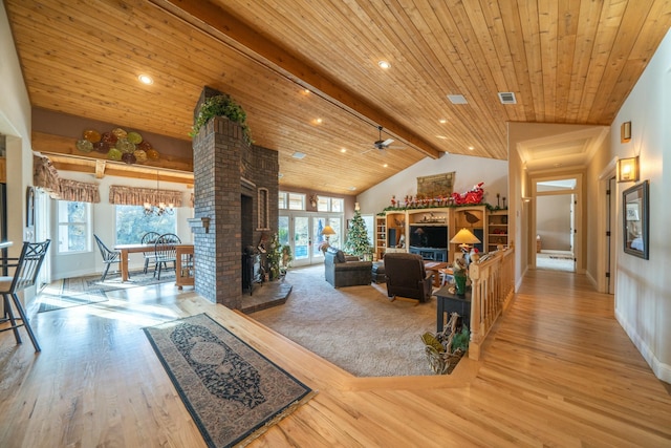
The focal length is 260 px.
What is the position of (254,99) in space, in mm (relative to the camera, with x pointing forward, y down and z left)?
(4582, -2212, 1440)

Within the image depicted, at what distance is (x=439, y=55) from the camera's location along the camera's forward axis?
109 inches

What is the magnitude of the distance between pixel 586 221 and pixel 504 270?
462cm

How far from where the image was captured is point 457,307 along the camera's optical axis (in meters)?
2.92

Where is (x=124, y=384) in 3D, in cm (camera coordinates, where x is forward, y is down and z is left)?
(193, 120, 157)

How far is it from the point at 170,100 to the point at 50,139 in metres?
1.96

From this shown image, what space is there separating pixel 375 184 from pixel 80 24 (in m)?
8.67

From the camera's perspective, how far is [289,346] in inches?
102

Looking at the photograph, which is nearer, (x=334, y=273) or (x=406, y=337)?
(x=406, y=337)

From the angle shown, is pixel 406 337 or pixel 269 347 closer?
pixel 269 347

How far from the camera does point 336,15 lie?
2.51 meters

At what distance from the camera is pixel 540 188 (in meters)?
11.2

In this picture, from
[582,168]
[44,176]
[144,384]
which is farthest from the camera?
[582,168]

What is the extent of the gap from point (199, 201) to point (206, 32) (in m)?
2.41

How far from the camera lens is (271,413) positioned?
5.43 feet

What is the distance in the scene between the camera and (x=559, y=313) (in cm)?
363

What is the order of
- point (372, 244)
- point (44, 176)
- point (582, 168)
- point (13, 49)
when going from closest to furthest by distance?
point (13, 49), point (44, 176), point (582, 168), point (372, 244)

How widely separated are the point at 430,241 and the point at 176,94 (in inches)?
292

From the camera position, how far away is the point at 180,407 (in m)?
1.70

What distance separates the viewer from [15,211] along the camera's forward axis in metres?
3.34

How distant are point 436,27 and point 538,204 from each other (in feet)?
41.6

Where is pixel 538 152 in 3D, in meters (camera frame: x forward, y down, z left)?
(5.34, -1.47, -4.19)

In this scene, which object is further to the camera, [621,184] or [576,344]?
[621,184]
